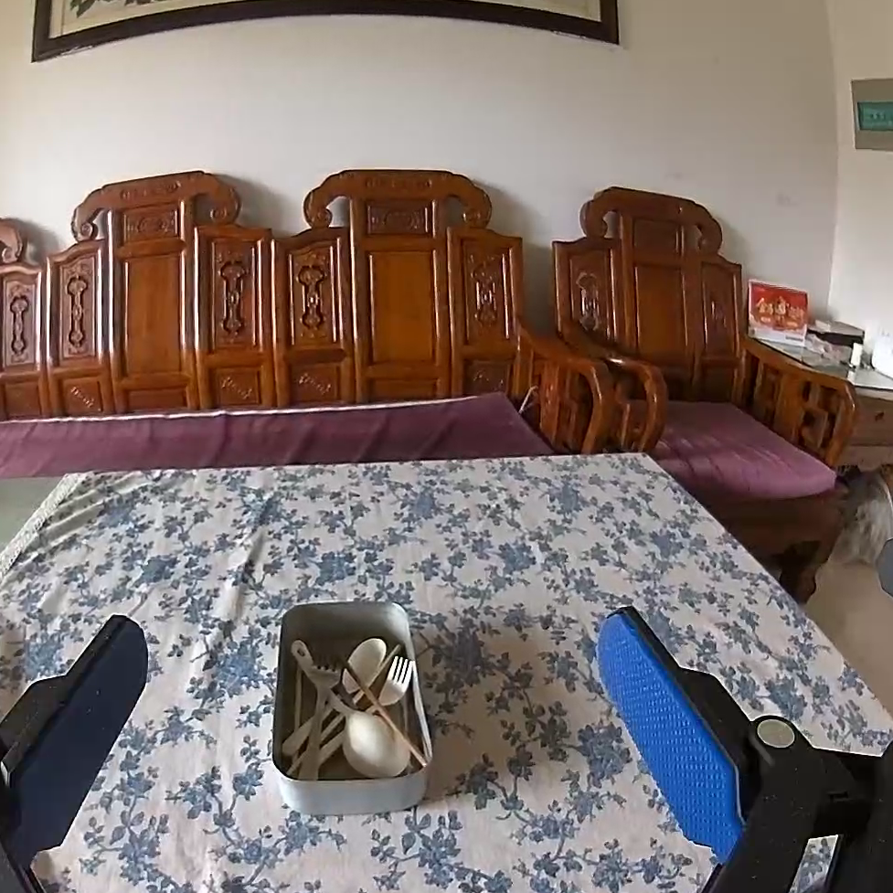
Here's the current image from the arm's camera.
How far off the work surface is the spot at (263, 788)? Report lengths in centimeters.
approx. 0.0 cm
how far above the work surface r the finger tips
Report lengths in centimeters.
approx. 33.2 cm
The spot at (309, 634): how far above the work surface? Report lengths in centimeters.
approx. 2.2 cm
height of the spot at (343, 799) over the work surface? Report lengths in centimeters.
approx. 2.8 cm
